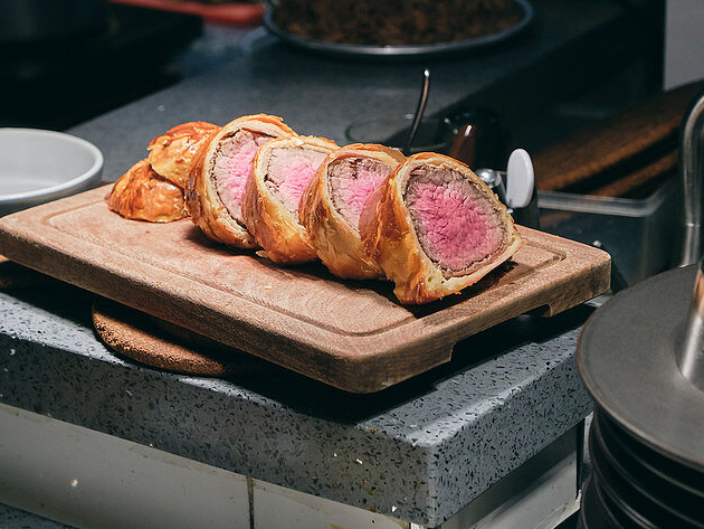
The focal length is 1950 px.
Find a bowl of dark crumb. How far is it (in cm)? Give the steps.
Location: (395, 8)
Opposite edges: (267, 8), (533, 11)
Span in the image = sqrt((533 - 267)^2 + (11 - 8)^2) = 266 px
True span: about 24.5 cm
Distance = focal length * true span / span in the image = 1950 * 24.5 / 266 = 179.6 cm
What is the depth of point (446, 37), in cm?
176.9
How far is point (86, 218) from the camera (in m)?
1.296
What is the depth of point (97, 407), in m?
1.252
